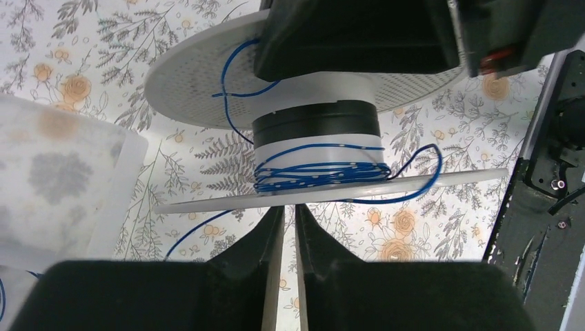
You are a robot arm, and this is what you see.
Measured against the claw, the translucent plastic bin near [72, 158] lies left.
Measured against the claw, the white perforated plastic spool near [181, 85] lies left.
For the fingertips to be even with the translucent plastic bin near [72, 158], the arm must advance 132 mm.
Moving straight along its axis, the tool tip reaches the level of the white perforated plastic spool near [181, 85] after 45 mm.
